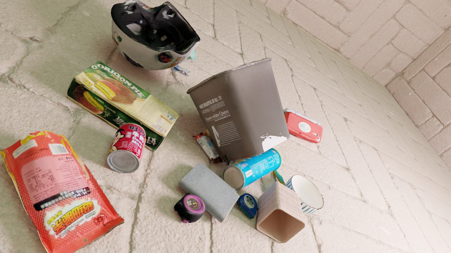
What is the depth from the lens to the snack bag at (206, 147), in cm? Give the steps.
Edge pixels: (198, 134), (220, 162)
Actual size across the view ~ 9.6 cm
Apparent size = sqrt((220 - 198)**2 + (162 - 134)**2) = 36 px
Focal length ~ 320 px
Depth = focal length * actual size / apparent size = 320 * 9.6 / 36 = 85.3 cm
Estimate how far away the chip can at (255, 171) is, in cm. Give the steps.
Edge pixels: (225, 181), (279, 152)
Actual size across the view ~ 16.7 cm
Apparent size = sqrt((279 - 225)**2 + (181 - 152)**2) = 61 px
Depth = focal length * actual size / apparent size = 320 * 16.7 / 61 = 87.6 cm
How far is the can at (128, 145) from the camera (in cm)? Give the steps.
Edge pixels: (133, 123), (120, 172)
Actual size across the view ~ 10.8 cm
Apparent size = sqrt((133 - 120)**2 + (172 - 123)**2) = 51 px
Depth = focal length * actual size / apparent size = 320 * 10.8 / 51 = 67.8 cm
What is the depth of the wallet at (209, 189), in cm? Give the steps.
Edge pixels: (186, 174), (230, 210)
Actual size across the view ~ 13.3 cm
Apparent size = sqrt((230 - 186)**2 + (210 - 174)**2) = 57 px
Depth = focal length * actual size / apparent size = 320 * 13.3 / 57 = 74.7 cm
